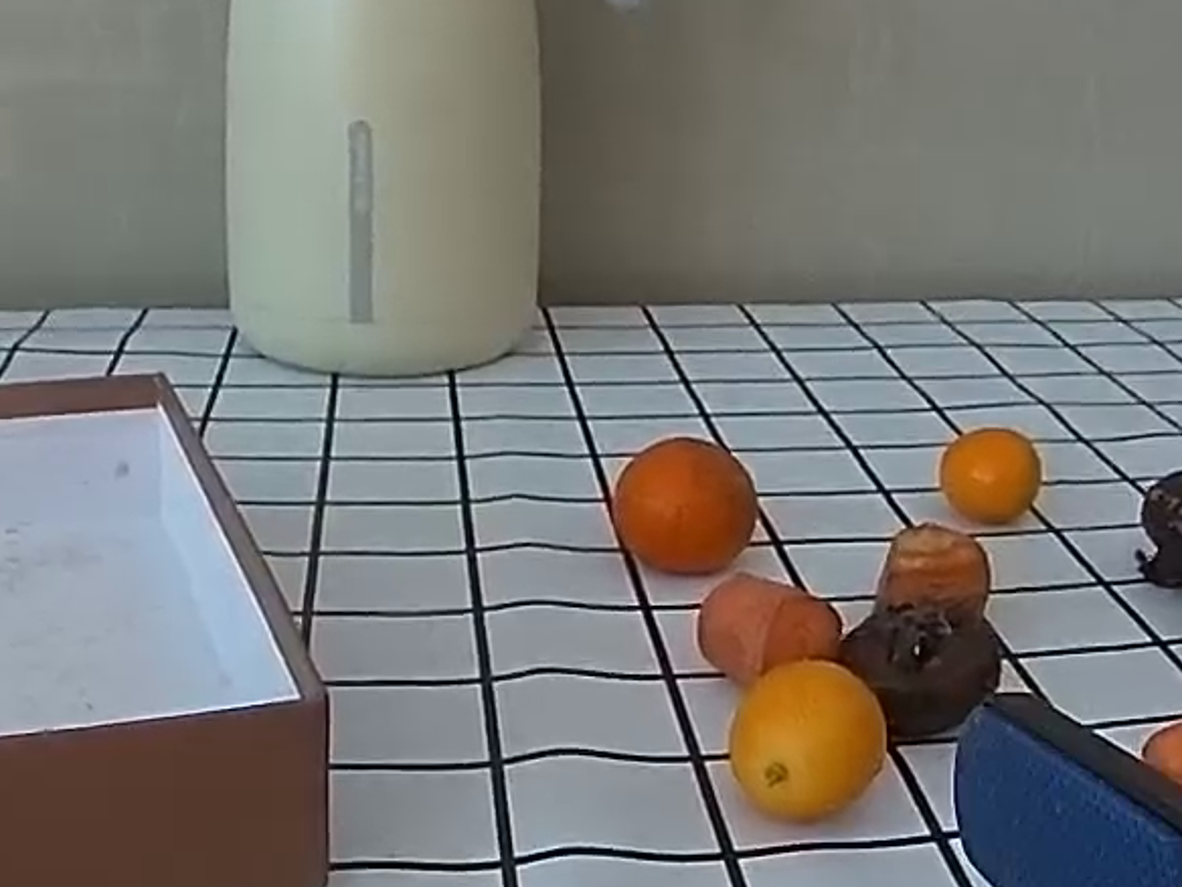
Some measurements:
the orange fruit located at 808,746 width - 34 millimetres.
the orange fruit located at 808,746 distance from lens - 301 millimetres.
